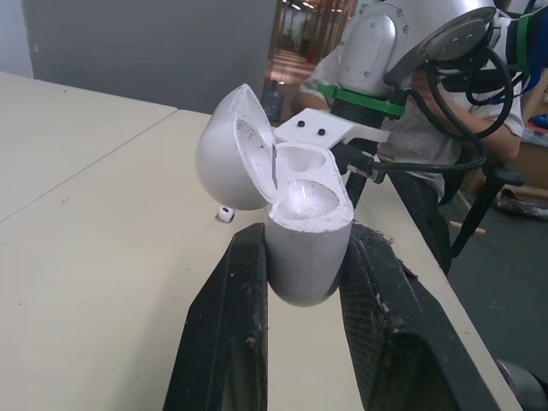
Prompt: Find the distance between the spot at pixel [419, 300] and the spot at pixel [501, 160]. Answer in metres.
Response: I'd say 1.028 metres.

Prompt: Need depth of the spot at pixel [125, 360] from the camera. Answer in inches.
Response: I'd say 7.5 inches.

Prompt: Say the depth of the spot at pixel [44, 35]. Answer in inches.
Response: 27.7 inches.

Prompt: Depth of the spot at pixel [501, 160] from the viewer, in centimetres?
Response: The depth is 89.9 centimetres.

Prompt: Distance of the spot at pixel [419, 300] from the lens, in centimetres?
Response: It's 6.3 centimetres away.

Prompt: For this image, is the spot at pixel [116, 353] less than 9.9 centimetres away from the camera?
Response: No

